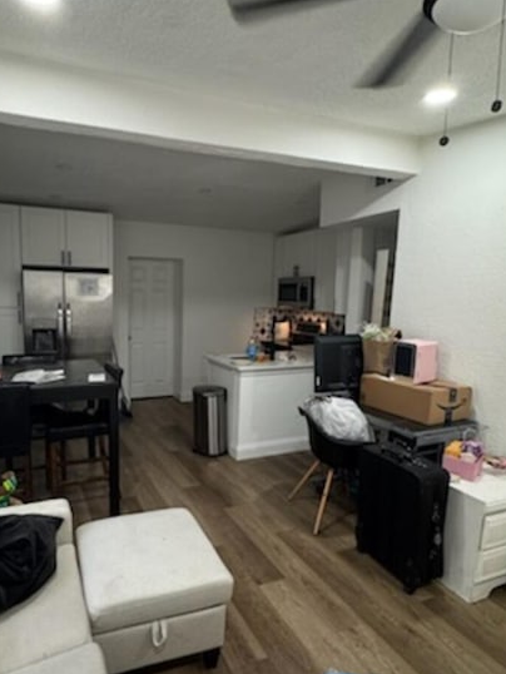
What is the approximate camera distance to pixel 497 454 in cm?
292

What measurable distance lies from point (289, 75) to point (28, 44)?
4.17ft

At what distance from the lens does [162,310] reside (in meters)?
6.06

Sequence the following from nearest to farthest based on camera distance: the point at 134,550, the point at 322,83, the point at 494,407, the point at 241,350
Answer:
the point at 134,550, the point at 322,83, the point at 494,407, the point at 241,350

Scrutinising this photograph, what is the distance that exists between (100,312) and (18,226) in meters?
1.29

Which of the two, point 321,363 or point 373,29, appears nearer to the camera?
point 373,29

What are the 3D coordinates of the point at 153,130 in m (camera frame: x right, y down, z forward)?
(-0.57, -1.15, 2.31)

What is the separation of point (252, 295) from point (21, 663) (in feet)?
18.5

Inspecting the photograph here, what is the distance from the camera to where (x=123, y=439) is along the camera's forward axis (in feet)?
14.4

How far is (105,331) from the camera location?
4.72m

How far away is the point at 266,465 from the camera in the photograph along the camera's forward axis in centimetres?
389

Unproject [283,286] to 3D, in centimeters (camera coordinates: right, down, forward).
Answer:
(38, -70, 596)

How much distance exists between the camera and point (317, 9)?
1.67 metres

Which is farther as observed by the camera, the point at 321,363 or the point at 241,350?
the point at 241,350

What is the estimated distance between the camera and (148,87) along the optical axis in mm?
2278

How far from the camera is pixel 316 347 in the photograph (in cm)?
325

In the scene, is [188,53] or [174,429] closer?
[188,53]

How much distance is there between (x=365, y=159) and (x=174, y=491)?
286cm

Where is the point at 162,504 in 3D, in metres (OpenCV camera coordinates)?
(-0.70, 1.27, 3.04)

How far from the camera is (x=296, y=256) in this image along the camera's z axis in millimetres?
6048

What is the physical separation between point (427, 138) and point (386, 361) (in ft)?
5.50

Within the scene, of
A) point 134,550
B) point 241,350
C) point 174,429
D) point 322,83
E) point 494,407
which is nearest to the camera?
point 134,550

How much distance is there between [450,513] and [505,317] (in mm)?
1287
